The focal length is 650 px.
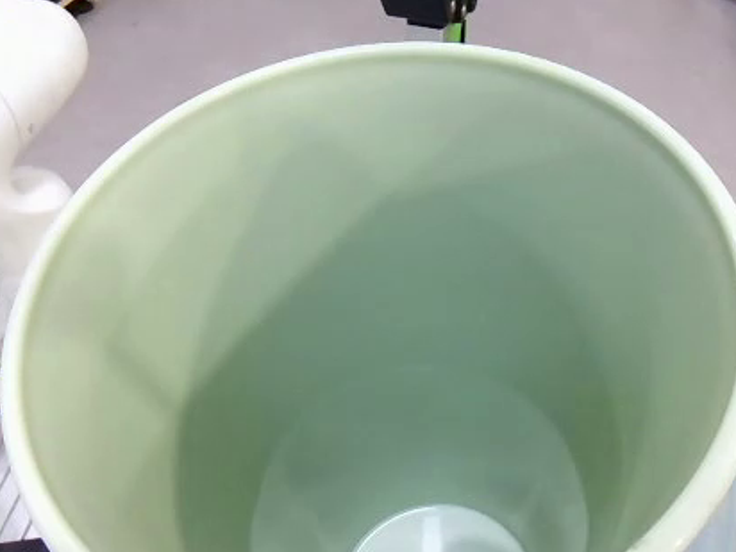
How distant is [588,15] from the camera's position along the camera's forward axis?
8.651 feet

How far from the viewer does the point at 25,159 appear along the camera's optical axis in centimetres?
213.7

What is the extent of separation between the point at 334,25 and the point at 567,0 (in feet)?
3.556

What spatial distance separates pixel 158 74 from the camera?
7.960 feet

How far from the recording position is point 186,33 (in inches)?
103.43

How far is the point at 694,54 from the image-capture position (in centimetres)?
244.7

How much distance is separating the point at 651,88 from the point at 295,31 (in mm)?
1449

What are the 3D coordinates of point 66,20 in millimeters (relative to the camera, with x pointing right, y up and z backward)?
(-267, 227, -502)

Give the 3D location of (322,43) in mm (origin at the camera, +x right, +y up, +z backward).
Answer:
(-191, 932, -2493)

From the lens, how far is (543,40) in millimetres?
2489

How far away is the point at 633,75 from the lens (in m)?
2.323

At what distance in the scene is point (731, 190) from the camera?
1.896m

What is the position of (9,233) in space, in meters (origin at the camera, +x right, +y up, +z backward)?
(-0.302, 0.039, -0.490)

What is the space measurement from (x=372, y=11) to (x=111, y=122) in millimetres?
1198

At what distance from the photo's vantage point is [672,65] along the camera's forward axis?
2381 mm
